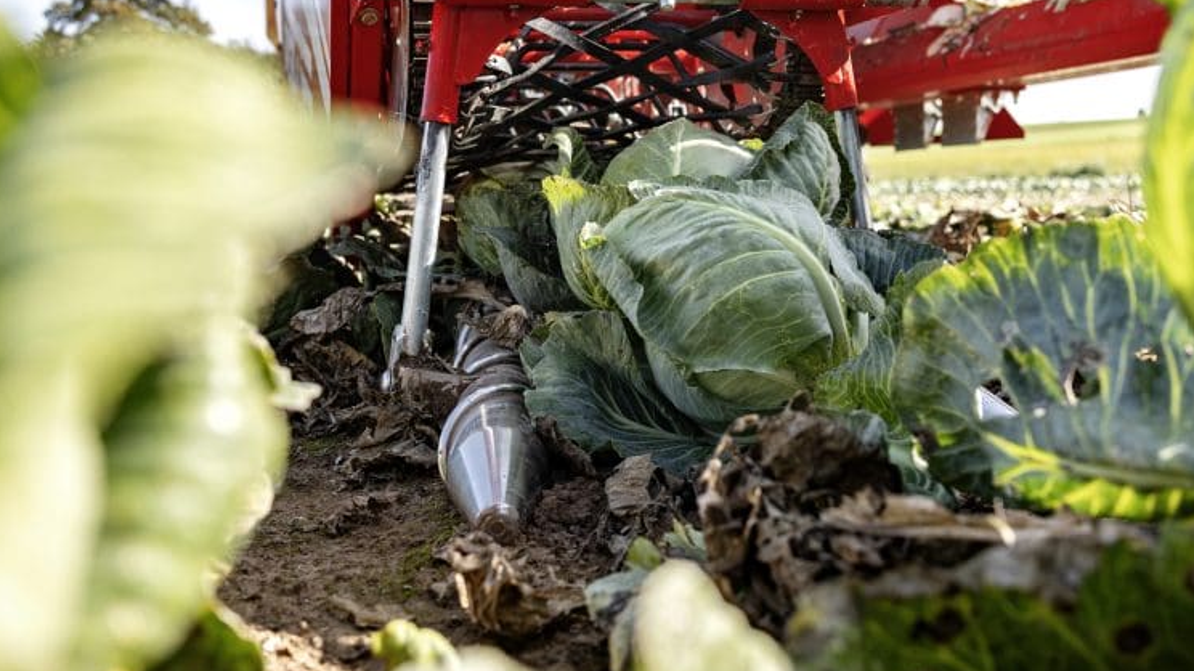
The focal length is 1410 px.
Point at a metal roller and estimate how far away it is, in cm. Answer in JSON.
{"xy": [491, 440], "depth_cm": 118.4}
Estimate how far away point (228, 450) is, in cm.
53.2
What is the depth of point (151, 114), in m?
0.485
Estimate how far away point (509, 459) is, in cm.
116.8
